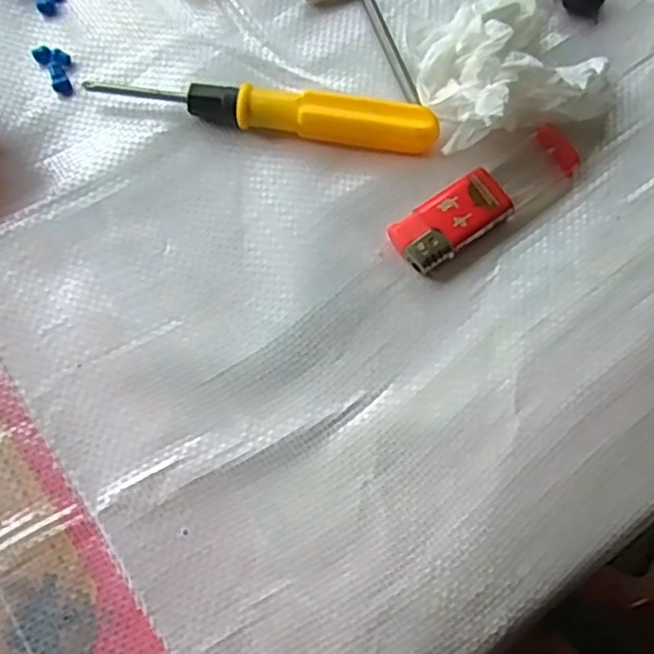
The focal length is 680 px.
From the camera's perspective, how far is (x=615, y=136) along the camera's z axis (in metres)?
0.284

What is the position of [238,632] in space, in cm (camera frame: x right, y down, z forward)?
(-3.0, 10.2, 23.1)

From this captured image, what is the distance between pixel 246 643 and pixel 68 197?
18.4cm

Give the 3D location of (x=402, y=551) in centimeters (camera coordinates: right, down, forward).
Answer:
(2.6, 7.7, 23.5)

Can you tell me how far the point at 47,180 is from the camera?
0.280 m

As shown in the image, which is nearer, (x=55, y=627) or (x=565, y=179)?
(x=55, y=627)

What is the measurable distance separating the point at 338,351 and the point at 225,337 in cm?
4.4

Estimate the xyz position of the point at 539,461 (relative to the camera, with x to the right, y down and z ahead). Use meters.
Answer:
(0.075, 0.047, 0.242)

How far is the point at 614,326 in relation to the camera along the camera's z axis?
25.6cm

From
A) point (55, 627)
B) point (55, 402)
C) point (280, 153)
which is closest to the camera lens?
point (55, 627)

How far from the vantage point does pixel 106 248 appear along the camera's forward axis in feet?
0.892

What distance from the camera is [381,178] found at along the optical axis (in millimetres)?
278

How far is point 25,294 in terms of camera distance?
10.50 inches

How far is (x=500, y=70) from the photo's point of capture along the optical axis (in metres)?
0.257

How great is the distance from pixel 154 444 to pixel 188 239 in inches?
3.22

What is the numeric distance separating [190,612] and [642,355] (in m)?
0.185

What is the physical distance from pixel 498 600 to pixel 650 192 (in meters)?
0.170

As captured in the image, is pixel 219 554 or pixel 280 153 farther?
pixel 280 153

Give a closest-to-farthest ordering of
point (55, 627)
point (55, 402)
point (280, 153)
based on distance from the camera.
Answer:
point (55, 627) → point (55, 402) → point (280, 153)

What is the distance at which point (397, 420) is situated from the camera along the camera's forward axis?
0.251 metres

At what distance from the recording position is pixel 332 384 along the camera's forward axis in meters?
0.257

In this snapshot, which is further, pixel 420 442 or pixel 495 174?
pixel 495 174

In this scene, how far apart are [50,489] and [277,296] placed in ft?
0.354
